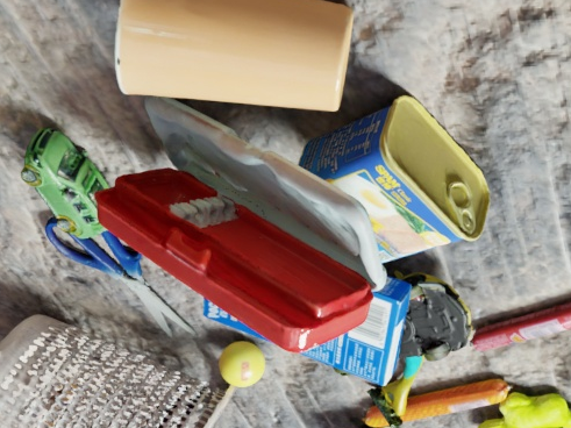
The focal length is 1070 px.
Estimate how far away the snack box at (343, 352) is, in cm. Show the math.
Edge pixels: (204, 300), (394, 372)
Actual span ≈ 15.2 cm
Span in the image = √((394 - 204)² + (372 - 300)²) = 203 px
Depth = focal length × actual span / span in the image = 1070 × 15.2 / 203 = 80.1 cm
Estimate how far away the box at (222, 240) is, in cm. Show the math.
Edge pixels: (117, 178), (361, 323)
Actual span ≈ 17.8 cm
Span in the image = √((361 - 117)² + (323 - 178)²) = 284 px
Depth = focal length × actual span / span in the image = 1070 × 17.8 / 284 = 67.1 cm
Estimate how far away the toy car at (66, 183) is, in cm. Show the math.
Edge pixels: (32, 138), (105, 231)
Actual span ≈ 8.5 cm
Span in the image = √((105 - 32)² + (231 - 138)²) = 118 px
Depth = focal length × actual span / span in the image = 1070 × 8.5 / 118 = 77.1 cm
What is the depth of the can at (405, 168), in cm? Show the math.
Edge pixels: (361, 118), (471, 241)
Actual span ≈ 10.7 cm
Span in the image = √((471 - 361)² + (241 - 118)²) = 165 px
Depth = focal length × actual span / span in the image = 1070 × 10.7 / 165 = 69.4 cm
